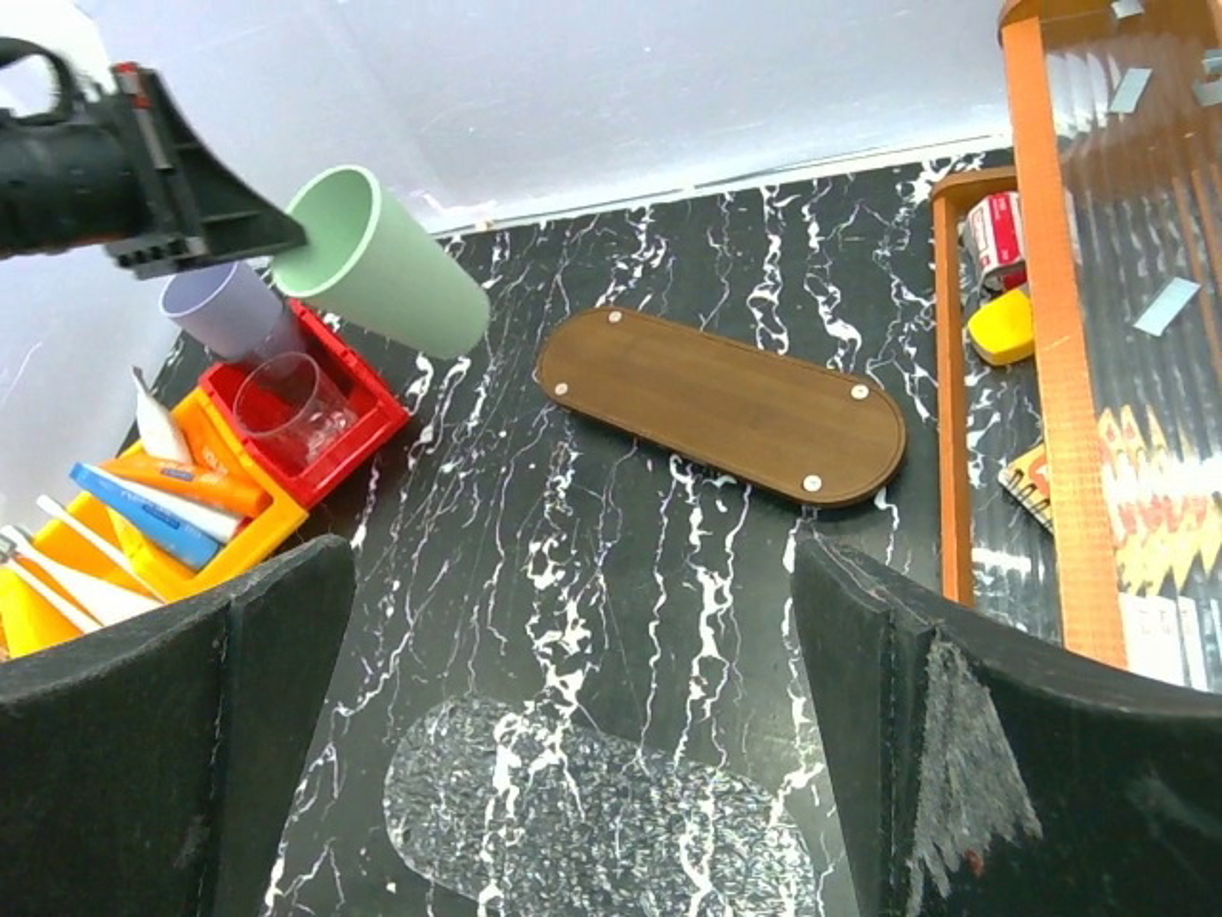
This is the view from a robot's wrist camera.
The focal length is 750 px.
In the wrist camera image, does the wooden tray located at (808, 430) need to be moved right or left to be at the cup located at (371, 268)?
Left
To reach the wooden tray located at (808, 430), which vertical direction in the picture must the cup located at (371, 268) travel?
Down
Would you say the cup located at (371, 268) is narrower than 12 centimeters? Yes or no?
Yes
